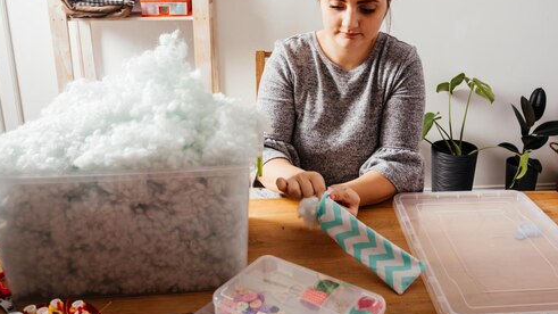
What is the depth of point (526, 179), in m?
2.422
